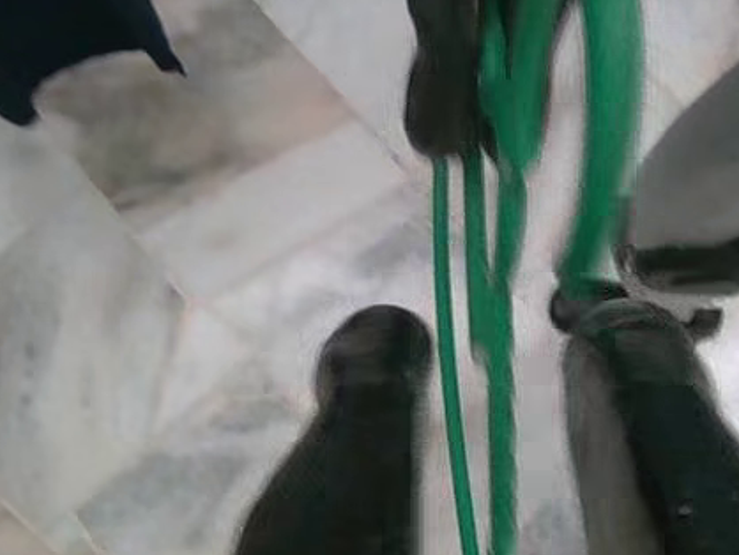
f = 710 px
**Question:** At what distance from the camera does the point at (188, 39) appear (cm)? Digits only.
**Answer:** 94.5

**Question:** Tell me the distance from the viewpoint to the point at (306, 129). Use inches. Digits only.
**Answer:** 35.0

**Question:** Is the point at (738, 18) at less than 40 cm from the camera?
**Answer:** No

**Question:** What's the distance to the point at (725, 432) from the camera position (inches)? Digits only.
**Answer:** 3.0

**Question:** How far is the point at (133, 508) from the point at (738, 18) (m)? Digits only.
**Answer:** 0.926

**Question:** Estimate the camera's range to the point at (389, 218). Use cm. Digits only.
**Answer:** 84.3

